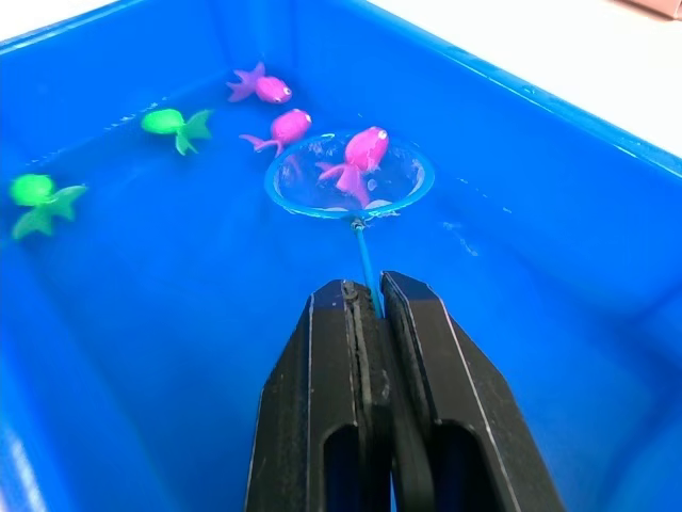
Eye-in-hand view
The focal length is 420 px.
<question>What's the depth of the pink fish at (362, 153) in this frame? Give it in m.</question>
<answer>0.184 metres.</answer>
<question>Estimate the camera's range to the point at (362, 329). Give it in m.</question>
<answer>0.073 metres.</answer>
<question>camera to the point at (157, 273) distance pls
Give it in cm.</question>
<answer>18.4 centimetres.</answer>
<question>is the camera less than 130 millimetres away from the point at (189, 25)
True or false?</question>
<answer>False.</answer>
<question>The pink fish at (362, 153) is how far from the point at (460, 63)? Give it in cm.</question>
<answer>5.4 centimetres.</answer>
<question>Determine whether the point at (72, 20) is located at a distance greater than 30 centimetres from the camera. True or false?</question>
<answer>False.</answer>
